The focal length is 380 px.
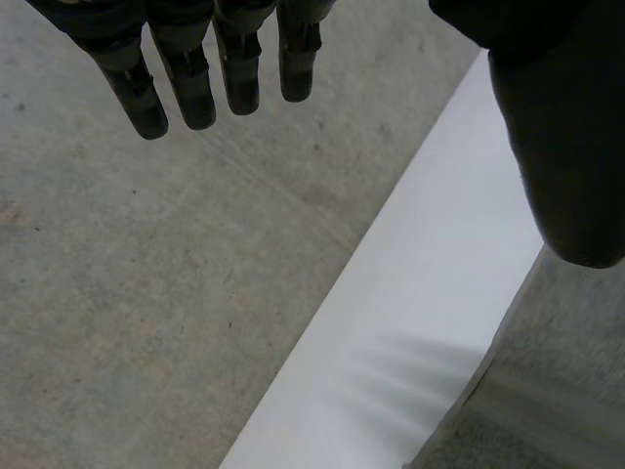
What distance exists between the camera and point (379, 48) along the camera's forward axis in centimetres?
70.2

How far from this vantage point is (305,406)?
17.26 inches

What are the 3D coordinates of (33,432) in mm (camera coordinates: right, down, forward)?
(-337, 235, 458)

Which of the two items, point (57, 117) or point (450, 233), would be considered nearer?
point (450, 233)

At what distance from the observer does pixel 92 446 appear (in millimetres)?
477

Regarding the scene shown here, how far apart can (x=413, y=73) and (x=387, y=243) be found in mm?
375

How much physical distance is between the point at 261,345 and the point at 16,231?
0.350m

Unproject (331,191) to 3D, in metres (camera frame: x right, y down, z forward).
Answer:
(0.030, -0.077, 0.634)

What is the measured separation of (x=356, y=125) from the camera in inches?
26.21

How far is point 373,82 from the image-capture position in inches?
27.11

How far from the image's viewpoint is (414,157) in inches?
27.28

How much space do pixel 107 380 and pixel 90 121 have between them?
346 mm

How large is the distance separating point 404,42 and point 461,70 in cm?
13.6

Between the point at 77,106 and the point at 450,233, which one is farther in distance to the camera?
the point at 77,106

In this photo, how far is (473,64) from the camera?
77.0cm

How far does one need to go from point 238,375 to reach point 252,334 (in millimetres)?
60

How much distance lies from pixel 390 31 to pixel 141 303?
639 millimetres

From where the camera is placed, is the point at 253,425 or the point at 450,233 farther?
the point at 253,425

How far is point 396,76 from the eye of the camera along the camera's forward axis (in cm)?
70.9

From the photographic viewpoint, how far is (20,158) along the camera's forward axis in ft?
1.594

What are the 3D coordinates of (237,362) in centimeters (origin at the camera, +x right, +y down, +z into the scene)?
(-10.9, 17.9, 54.9)
